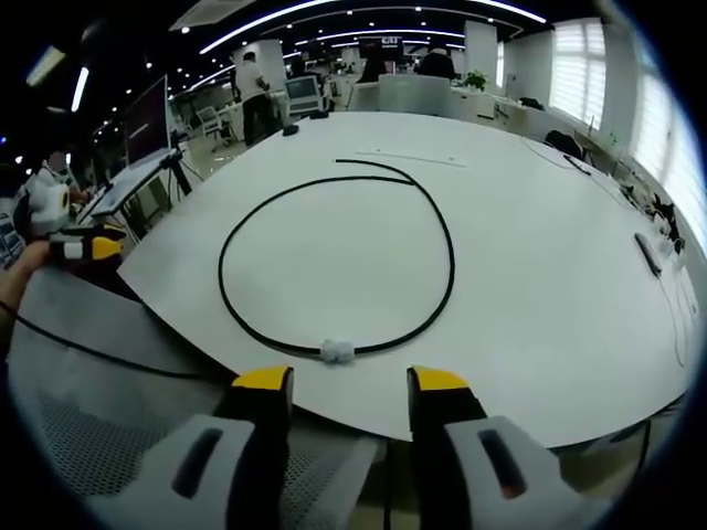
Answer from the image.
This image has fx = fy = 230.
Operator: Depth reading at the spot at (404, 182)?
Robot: In this image, the depth of the spot at (404, 182) is roughly 18 inches.
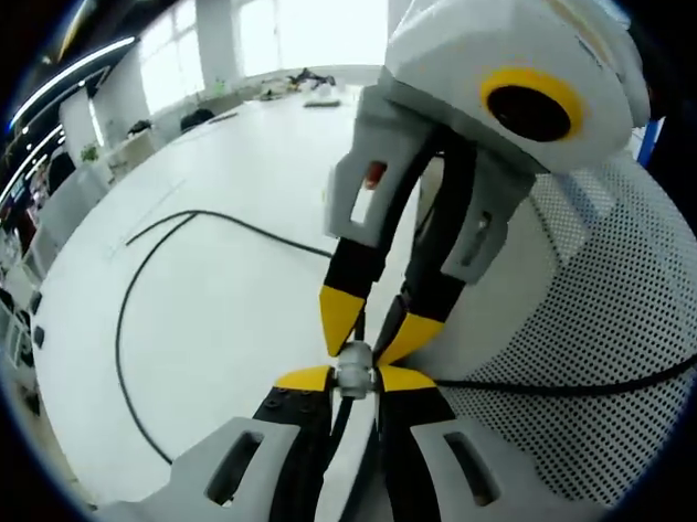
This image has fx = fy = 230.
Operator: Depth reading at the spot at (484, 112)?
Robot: In this image, the depth of the spot at (484, 112) is roughly 2 inches.
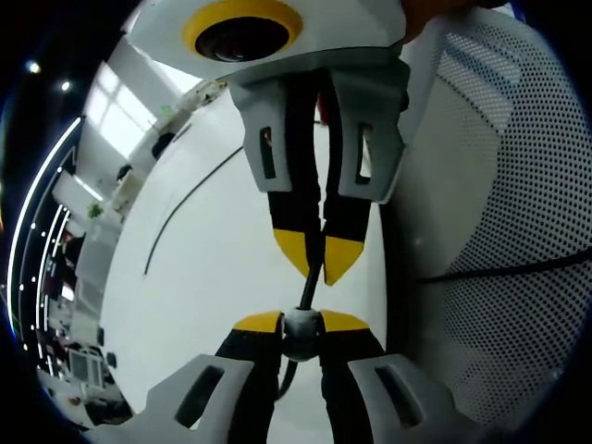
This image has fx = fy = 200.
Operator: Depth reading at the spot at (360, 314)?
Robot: In this image, the depth of the spot at (360, 314) is roughly 7 inches.
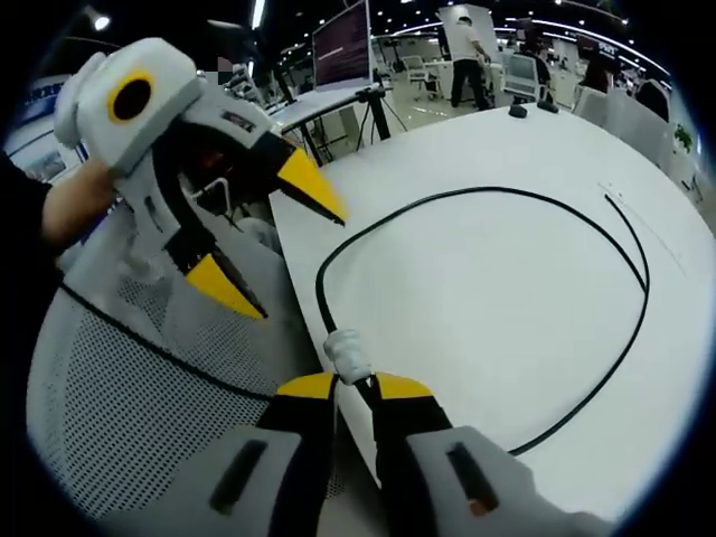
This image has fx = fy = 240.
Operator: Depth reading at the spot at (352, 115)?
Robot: In this image, the depth of the spot at (352, 115) is roughly 67 inches.
